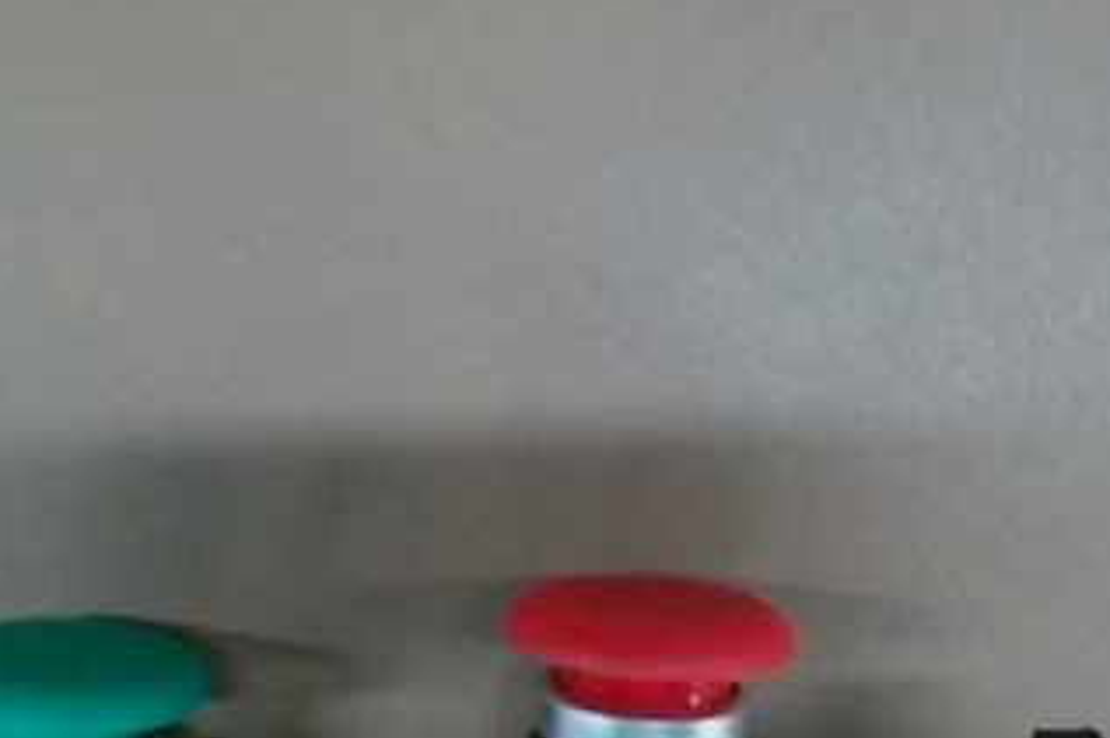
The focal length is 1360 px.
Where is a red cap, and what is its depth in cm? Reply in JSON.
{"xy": [639, 645], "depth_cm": 17.6}
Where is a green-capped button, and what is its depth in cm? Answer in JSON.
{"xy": [33, 697], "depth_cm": 17.5}
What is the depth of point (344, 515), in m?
0.20
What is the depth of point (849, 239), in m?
0.20
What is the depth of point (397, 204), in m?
0.20
